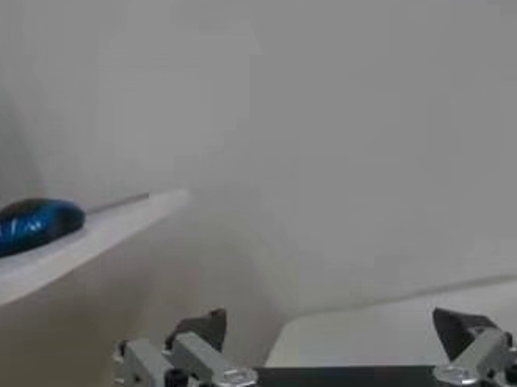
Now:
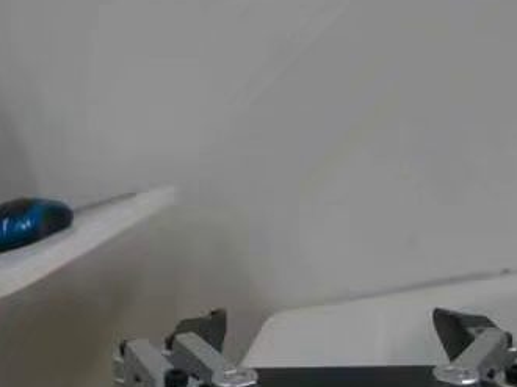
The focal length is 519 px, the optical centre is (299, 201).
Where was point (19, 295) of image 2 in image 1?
[26, 303]
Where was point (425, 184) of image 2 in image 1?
[447, 181]
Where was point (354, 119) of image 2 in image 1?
[372, 115]
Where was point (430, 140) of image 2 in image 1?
[451, 135]
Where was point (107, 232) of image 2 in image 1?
[121, 233]
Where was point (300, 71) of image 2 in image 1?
[315, 66]
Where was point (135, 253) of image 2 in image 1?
[146, 257]
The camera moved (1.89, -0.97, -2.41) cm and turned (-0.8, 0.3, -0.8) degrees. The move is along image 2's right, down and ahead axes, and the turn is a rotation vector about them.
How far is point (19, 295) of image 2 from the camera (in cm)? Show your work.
In image 1: (26, 303)
Lens distortion: small
Corrected for the turn = (26, 303) rotated by (0.8, -0.3, 0.8) degrees = (22, 292)
Disparity in x = 22 - 19 = 3 px, too small to triangulate
Estimated depth: about 86.3 cm
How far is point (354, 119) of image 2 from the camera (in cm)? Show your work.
In image 1: (372, 115)
Lens distortion: small
Corrected for the turn = (372, 115) rotated by (0.8, -0.3, 0.8) degrees = (371, 109)
Disparity in x = 371 - 354 = 17 px
Pixels from centre = 371 - 299 = 72 px
Depth = (focal length * move right - pixels from centre * move ahead) / disparity = (519 * 1.89 - 72 * (-2.41)) / 17 = (980.91 - (-173.52)) / 17 = 1154.43 / 17 = 67.9 cm
